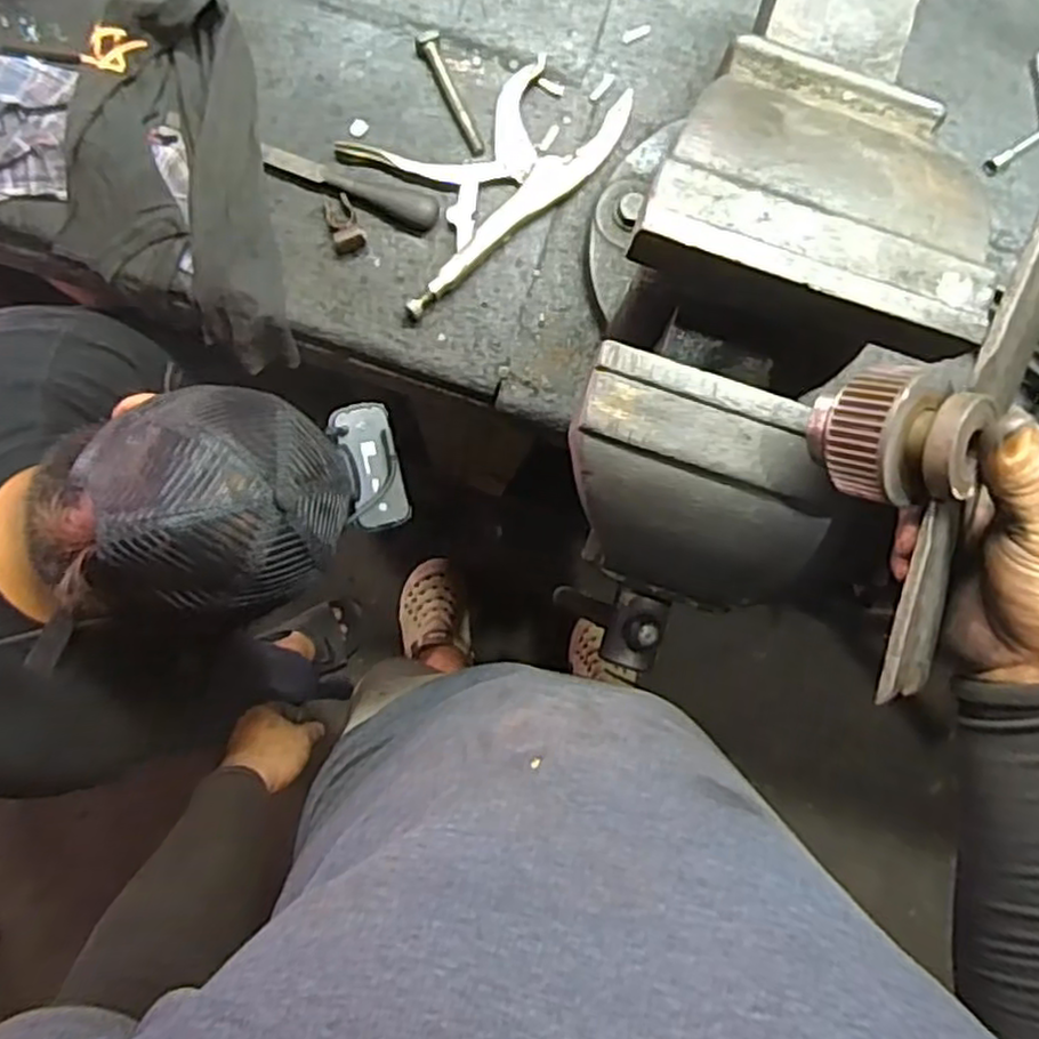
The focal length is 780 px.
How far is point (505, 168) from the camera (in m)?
0.68
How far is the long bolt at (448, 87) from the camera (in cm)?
69.0
